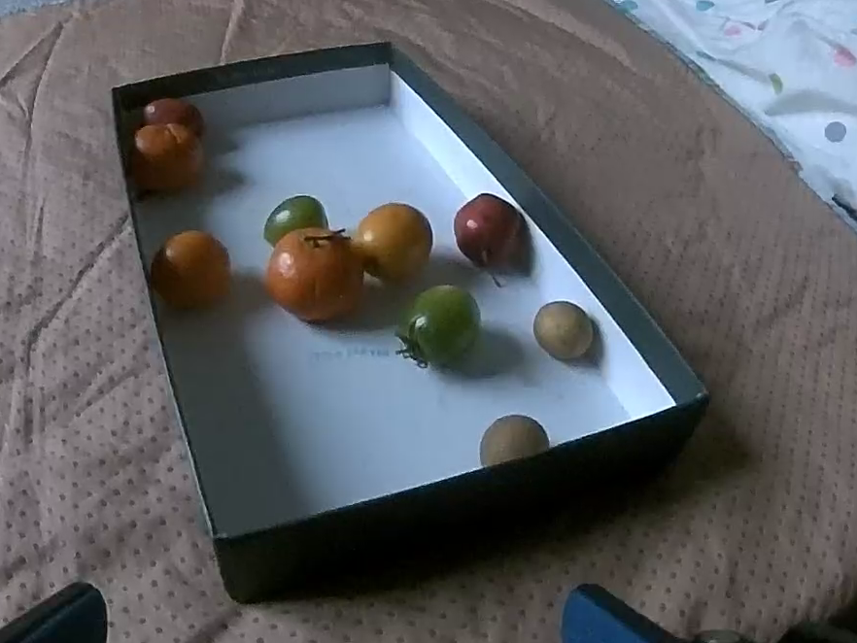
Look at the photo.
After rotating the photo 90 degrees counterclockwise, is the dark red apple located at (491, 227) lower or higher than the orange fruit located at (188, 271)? higher
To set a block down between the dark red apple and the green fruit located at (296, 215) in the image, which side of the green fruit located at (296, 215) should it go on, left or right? right
